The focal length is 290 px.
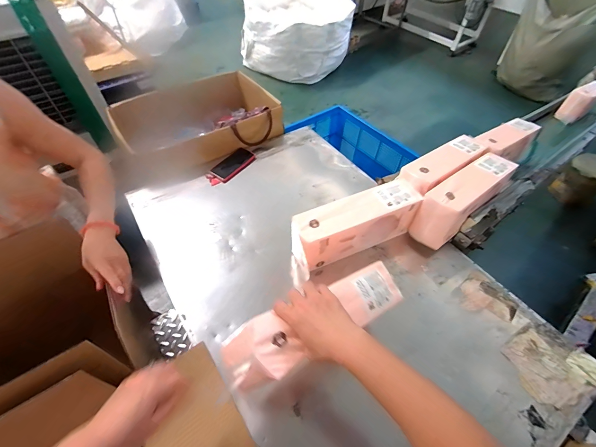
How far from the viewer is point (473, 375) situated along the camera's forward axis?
61.0 centimetres

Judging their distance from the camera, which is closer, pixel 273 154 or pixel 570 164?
pixel 273 154

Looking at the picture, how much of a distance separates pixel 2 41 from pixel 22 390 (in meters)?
1.376

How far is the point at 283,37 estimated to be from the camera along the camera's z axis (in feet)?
8.179

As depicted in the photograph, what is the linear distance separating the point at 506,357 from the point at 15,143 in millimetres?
1113

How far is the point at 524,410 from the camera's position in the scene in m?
0.577

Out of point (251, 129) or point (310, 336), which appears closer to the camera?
point (310, 336)

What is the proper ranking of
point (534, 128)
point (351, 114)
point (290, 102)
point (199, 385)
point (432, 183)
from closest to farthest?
point (199, 385)
point (432, 183)
point (534, 128)
point (351, 114)
point (290, 102)

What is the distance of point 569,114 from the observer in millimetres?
1417

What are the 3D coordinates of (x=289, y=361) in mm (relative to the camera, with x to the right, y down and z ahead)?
(-13, 203, 429)

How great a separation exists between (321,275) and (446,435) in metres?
0.496

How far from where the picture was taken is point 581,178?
6.133 ft

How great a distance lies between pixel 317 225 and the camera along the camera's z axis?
2.270ft

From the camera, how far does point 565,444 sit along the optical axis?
54.8cm

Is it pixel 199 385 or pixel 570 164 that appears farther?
pixel 570 164

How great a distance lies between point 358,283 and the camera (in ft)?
1.827

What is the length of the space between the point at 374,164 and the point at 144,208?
133.7cm

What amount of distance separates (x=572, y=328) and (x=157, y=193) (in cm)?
180.2

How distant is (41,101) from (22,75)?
0.112 metres

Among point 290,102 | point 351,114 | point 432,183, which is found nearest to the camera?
point 432,183

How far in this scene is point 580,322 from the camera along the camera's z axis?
1.314 m

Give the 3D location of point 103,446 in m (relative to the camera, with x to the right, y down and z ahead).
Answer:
(-0.237, 0.272, 0.355)

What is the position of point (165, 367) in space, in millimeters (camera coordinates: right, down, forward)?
(-203, 222, 448)
